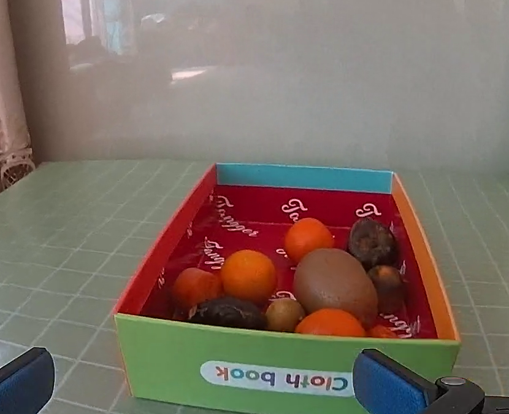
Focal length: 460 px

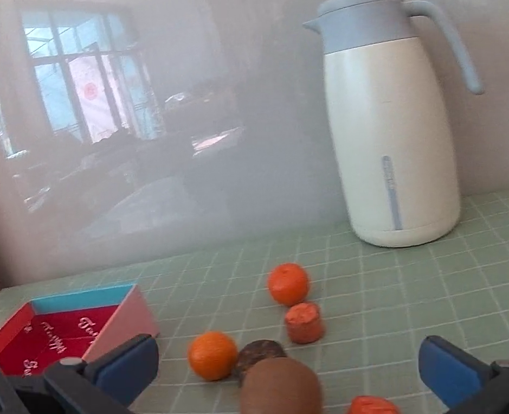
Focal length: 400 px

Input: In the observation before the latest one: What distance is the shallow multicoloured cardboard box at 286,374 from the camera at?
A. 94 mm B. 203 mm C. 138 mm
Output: B.
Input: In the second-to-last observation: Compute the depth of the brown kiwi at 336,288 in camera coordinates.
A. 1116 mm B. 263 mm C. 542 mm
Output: B.
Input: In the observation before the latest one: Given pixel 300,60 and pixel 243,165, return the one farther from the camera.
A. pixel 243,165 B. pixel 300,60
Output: B.
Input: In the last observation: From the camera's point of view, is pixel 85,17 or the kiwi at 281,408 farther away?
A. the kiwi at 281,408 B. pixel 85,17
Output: B.
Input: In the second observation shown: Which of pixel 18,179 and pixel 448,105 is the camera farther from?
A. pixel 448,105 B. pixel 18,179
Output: B.
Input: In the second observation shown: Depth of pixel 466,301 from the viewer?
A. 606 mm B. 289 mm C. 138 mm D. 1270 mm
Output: B.
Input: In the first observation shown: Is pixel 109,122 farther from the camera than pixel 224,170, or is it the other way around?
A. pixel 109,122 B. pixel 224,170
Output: A.
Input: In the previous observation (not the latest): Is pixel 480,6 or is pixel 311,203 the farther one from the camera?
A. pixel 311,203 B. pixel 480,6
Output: B.
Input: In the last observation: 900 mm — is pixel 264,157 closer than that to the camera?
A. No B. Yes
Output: B.
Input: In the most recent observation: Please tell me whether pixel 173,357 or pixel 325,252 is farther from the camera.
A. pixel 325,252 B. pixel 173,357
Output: A.
